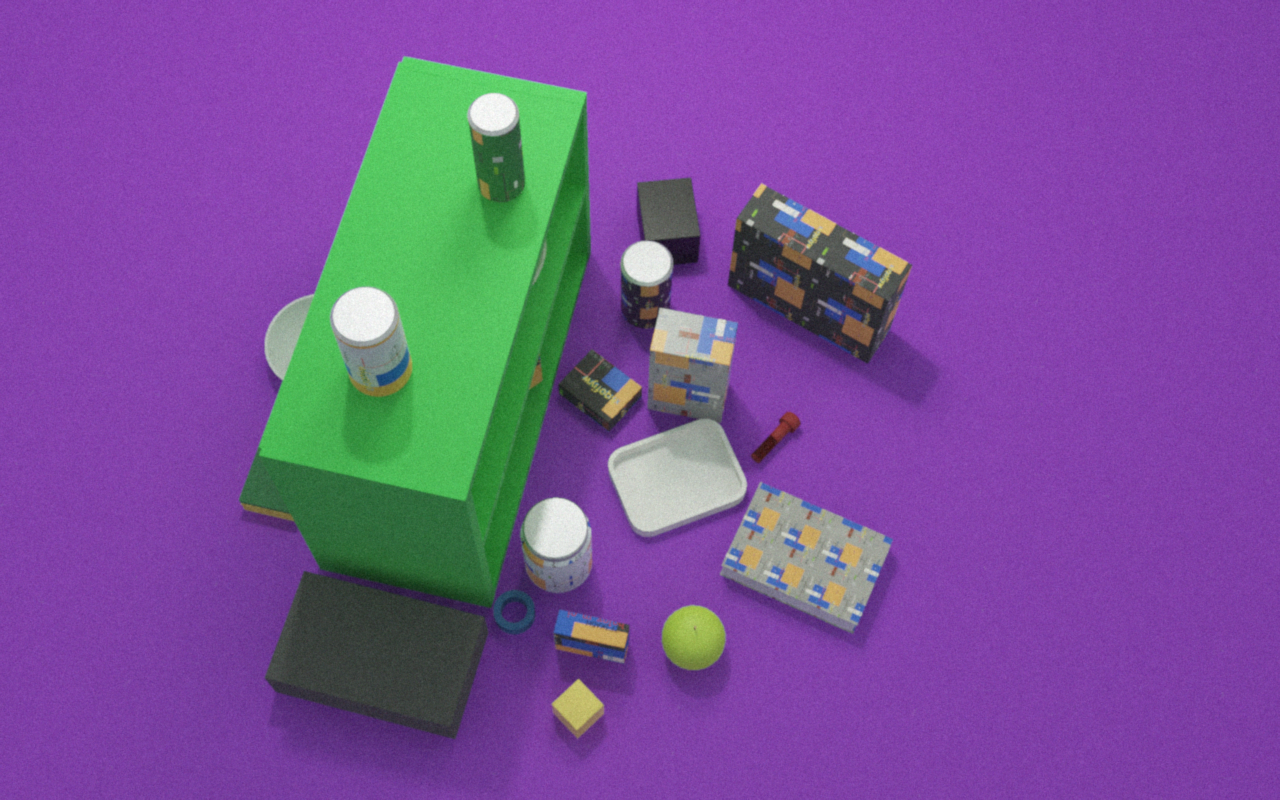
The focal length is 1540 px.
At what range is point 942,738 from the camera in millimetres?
1807

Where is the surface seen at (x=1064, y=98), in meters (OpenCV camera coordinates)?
(0.605, -0.430, 2.198)

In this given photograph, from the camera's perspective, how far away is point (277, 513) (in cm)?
189.5

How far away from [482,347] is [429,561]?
284 millimetres

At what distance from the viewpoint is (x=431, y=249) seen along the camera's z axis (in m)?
1.67

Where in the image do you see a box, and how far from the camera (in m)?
(690,364), 1.842 m

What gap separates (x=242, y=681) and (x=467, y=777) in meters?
0.29

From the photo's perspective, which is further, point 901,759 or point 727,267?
point 727,267

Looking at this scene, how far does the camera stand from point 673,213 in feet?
6.64

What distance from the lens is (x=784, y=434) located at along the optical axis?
6.403 ft

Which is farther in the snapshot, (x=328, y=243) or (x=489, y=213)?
(x=328, y=243)

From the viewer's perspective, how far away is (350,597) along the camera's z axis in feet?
5.91

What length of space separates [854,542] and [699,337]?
1.028ft

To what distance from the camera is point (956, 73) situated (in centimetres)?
221.4

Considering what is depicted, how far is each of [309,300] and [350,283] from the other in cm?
37.9

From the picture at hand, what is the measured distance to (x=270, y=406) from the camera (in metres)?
1.98

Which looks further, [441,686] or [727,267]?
[727,267]

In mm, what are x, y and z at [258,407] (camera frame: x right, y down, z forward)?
(-489, 10, 1975)
